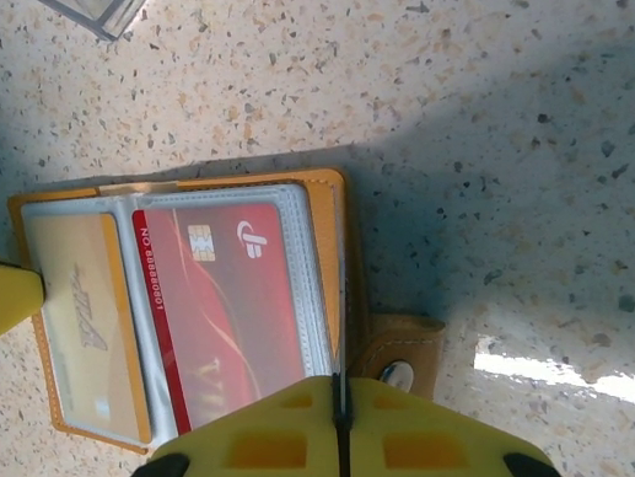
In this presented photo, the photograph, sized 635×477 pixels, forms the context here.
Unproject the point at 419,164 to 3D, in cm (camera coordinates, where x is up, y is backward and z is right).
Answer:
(1.8, -11.8, 2.5)

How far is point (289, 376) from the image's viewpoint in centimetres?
14.1

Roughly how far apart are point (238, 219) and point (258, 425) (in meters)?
0.073

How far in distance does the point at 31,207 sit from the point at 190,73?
0.093m

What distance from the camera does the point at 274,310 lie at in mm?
137

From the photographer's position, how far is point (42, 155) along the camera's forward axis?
192mm

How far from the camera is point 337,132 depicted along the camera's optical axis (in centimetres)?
12.6

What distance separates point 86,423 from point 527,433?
174 mm

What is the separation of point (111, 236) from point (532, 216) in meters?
0.132

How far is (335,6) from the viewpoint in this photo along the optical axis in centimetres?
11.9

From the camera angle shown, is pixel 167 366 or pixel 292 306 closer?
pixel 292 306

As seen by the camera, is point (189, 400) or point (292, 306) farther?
point (189, 400)

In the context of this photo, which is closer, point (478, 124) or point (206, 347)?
point (478, 124)

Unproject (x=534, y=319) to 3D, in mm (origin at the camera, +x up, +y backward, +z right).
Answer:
(-19, -112, 52)

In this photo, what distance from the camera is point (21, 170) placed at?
20.1 centimetres

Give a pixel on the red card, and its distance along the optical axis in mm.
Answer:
(238, 305), 143 mm

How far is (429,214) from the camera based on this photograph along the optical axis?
0.391 feet

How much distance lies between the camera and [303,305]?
0.436 ft
